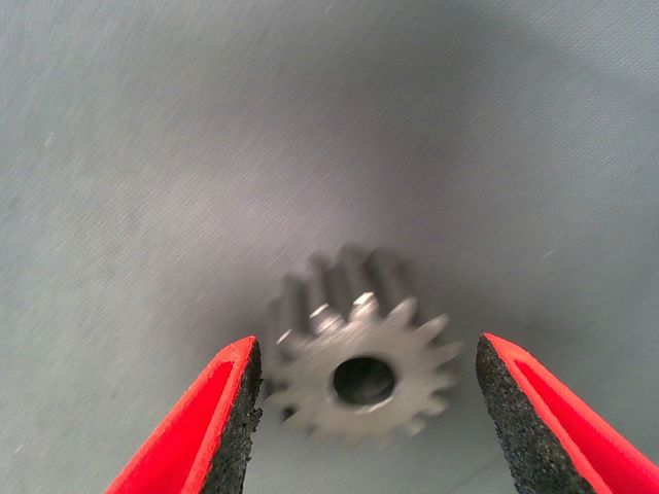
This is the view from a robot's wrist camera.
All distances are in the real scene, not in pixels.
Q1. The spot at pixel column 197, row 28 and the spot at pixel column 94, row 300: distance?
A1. 6.6 cm.

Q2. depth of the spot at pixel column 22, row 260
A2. 9.0 cm.

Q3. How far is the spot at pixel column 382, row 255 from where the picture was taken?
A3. 9.9 cm.

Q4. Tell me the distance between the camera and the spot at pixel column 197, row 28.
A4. 7.5 cm.

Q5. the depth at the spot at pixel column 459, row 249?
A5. 10.1 cm.

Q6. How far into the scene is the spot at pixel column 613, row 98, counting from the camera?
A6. 9.0 cm.

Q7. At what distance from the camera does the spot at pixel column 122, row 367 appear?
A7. 10.5 cm.

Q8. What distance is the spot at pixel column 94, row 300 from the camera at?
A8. 9.6 cm.

